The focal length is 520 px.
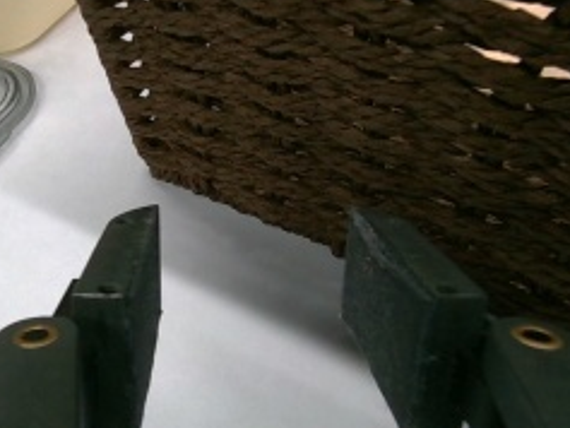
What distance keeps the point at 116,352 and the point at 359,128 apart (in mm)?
89

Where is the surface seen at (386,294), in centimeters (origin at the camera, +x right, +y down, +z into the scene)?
(1.6, 1.3, 8.7)

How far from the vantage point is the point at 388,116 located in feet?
0.418

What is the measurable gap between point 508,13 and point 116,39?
0.108 meters

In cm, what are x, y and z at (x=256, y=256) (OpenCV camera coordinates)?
(-1.0, 1.4, 17.9)

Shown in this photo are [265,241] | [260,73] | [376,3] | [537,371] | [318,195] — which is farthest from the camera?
[265,241]

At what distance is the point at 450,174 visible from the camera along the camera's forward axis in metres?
0.135

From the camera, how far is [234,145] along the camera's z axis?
16.4 cm

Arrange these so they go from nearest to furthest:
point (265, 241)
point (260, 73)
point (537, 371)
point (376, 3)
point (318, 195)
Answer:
point (537, 371)
point (376, 3)
point (260, 73)
point (318, 195)
point (265, 241)

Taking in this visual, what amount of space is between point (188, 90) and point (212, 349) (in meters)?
0.080

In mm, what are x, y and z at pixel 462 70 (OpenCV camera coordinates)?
(33, -27, 104)

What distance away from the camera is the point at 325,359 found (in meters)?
0.158

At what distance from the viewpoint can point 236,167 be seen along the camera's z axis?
170 mm

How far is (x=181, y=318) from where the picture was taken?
0.165 metres

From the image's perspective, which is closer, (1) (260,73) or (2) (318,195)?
(1) (260,73)

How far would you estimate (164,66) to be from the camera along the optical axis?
15.1cm

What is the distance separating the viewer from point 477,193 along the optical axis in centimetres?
13.5

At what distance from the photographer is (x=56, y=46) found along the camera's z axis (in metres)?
0.251

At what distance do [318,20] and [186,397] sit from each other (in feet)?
0.355

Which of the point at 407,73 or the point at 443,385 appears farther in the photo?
the point at 407,73

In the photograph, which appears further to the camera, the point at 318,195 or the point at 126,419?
the point at 318,195

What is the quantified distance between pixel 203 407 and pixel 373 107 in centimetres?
9.5

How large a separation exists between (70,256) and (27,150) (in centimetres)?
6.2
